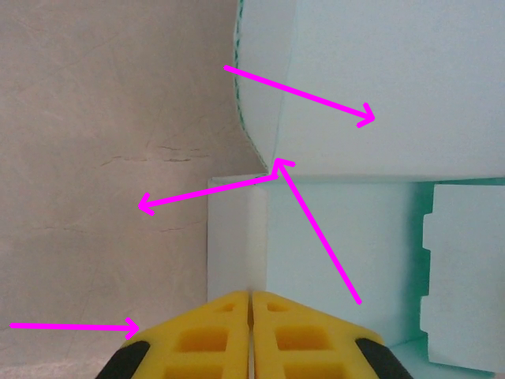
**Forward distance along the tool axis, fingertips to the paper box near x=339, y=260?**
2.0 inches.

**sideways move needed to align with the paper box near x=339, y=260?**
Should be 1.7 inches to the right.

